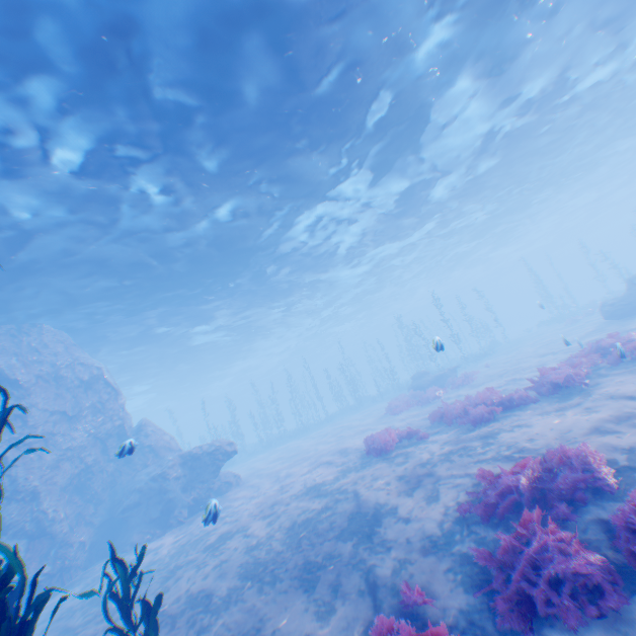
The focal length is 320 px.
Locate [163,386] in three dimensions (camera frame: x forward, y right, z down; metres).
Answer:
(46.68, -22.16, 9.80)

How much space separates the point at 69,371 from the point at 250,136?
16.1 meters

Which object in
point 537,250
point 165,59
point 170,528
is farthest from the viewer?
point 537,250

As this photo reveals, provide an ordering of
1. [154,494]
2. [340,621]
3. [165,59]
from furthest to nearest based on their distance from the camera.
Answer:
[154,494] → [165,59] → [340,621]

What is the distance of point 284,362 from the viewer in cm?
7262

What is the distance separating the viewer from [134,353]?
29.3 meters

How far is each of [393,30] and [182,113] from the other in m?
7.36

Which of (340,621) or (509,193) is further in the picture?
(509,193)

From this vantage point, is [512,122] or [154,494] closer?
[154,494]

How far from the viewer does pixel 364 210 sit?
21.2m

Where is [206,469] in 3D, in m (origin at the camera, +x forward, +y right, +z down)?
(17.24, -5.94, 8.03)

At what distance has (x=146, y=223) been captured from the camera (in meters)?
14.4

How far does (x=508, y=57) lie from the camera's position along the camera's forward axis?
13632 millimetres

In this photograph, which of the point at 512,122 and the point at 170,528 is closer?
the point at 170,528

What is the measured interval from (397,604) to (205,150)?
13.9 m

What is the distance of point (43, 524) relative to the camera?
43.2 ft

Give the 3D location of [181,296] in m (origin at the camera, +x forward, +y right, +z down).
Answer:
(22.34, -9.36, -1.50)

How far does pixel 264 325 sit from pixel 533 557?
113 ft

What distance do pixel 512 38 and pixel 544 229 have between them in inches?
1823

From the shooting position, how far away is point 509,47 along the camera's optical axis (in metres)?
13.1

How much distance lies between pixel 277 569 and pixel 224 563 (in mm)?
2034

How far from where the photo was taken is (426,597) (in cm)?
521

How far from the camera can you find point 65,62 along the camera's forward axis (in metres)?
8.01
